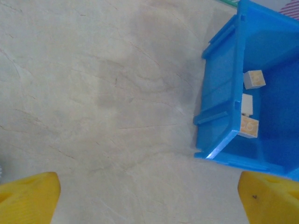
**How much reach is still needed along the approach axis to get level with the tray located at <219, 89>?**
about 7.8in

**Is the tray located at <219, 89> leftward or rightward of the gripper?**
right

